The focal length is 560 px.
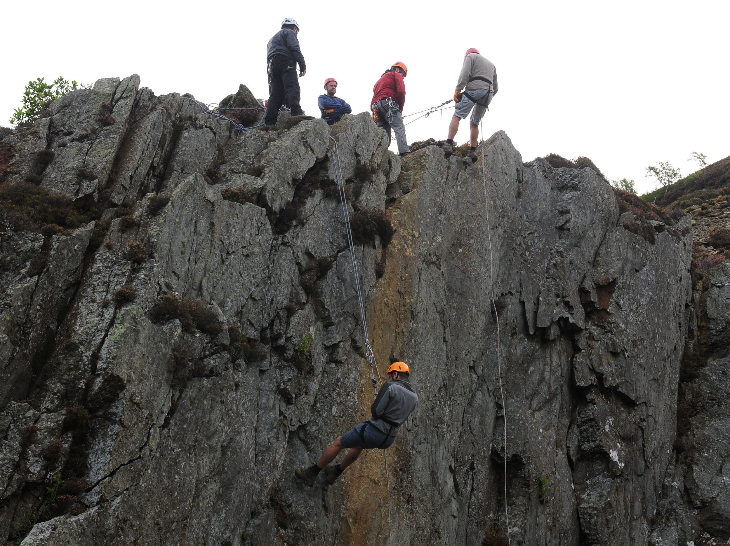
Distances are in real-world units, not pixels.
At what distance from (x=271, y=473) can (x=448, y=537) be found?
7.03 m

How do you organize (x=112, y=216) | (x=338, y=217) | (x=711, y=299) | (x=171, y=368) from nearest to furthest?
(x=171, y=368)
(x=112, y=216)
(x=338, y=217)
(x=711, y=299)

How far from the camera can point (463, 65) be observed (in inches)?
791

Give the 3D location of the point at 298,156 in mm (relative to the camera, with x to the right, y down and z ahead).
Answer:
(-1950, -3424, 16344)

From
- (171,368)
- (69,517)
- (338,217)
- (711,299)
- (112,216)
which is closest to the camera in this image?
(69,517)

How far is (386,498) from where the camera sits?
48.8 ft

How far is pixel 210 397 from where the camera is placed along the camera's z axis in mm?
12109

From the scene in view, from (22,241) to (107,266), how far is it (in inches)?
71.2

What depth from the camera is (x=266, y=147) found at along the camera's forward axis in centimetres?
1672

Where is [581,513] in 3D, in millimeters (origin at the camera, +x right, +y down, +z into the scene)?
(8201, 9107, 21062)

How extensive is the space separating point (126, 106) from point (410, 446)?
12.9 metres

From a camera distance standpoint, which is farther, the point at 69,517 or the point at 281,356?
the point at 281,356

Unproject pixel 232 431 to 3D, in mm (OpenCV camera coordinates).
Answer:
(-2970, 3574, 12516)

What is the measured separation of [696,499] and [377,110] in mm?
21196

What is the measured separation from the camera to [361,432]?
42.3ft

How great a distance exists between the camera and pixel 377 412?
12906 mm

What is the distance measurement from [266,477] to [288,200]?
24.2 feet

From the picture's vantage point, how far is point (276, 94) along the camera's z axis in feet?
61.7

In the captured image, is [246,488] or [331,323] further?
[331,323]

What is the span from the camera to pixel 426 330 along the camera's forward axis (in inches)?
705

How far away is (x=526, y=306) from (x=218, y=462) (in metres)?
14.1

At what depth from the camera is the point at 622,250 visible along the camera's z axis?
24.9 meters
